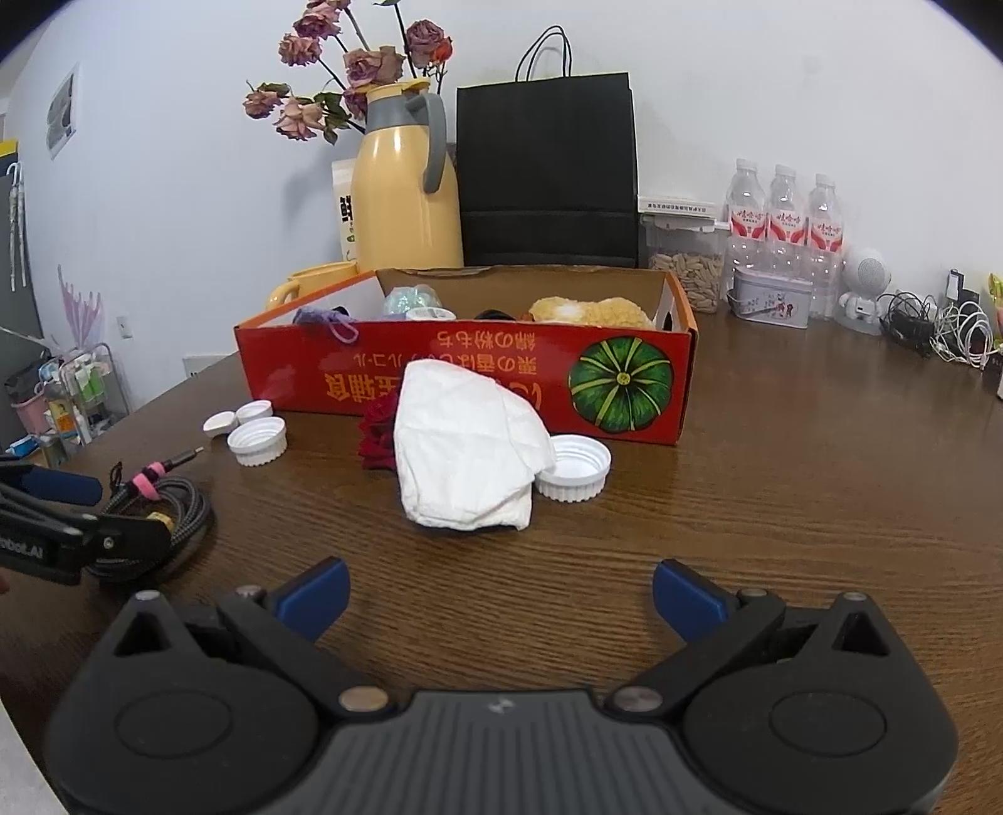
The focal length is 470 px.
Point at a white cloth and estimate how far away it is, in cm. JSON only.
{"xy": [467, 451], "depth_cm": 21.9}
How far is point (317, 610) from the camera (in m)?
0.106
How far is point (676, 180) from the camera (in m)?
0.586
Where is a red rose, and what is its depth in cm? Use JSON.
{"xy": [375, 433], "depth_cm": 25.5}
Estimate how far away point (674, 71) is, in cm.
49.0
